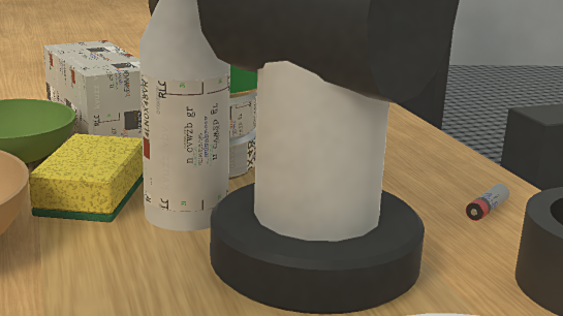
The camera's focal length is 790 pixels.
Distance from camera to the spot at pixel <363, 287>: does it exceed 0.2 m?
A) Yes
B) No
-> A
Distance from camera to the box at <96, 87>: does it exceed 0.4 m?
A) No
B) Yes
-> B
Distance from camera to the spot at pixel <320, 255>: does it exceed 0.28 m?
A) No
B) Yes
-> B
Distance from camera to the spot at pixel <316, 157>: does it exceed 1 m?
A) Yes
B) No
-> B
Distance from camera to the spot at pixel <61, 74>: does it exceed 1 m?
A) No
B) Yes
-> A
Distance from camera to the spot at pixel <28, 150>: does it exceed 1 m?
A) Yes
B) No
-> B
